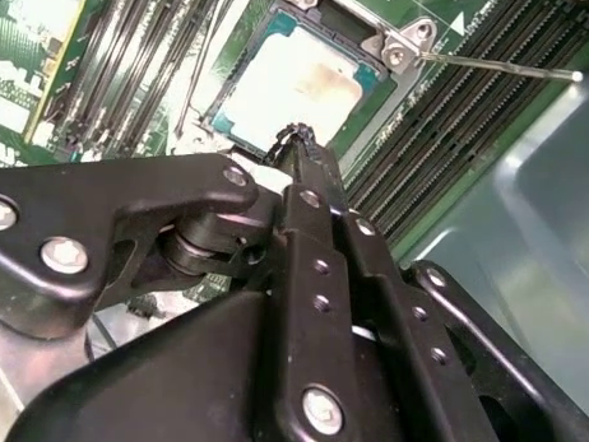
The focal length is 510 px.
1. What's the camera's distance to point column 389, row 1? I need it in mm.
It's 182 millimeters away.
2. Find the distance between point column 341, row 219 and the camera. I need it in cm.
It's 13.2 centimeters away.
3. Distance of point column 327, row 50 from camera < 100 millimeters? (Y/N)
N
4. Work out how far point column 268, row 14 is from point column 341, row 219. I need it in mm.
They're about 92 millimeters apart.
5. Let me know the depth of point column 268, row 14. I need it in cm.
Somewhere near 18.1 centimeters.
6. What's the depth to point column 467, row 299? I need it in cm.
Somewhere near 12.4 centimeters.
